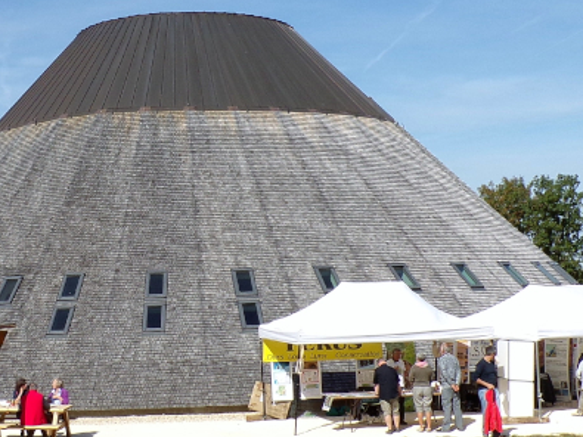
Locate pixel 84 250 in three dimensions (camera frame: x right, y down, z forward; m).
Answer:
(-6.55, 1.01, 32.62)

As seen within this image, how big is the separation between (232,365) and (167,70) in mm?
14982

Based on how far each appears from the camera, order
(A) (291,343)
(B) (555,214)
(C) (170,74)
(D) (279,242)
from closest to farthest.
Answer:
(A) (291,343), (D) (279,242), (C) (170,74), (B) (555,214)

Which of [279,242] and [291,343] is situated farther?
[279,242]

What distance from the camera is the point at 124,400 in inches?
1119

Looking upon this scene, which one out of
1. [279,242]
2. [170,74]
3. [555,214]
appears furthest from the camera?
[555,214]

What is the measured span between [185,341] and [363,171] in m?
11.7

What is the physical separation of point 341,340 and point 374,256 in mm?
8863

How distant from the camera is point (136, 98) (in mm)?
39219

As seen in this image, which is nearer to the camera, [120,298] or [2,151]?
[120,298]

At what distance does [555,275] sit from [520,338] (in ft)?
41.1

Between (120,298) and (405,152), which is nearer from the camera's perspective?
(120,298)

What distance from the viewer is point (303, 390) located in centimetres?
2905

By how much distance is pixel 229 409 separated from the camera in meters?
29.1

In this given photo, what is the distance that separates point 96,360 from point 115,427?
2.76 meters

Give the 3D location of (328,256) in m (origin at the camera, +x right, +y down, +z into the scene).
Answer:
(1.15, 1.21, 34.05)

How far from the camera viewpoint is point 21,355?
1161 inches

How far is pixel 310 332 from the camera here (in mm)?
26432

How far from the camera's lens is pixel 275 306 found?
31.5 metres

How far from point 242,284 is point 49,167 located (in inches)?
360

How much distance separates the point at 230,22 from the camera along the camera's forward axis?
43.3 meters

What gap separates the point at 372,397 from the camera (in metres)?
27.4

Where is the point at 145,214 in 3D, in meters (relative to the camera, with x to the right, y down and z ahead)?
(-4.79, -0.12, 33.92)
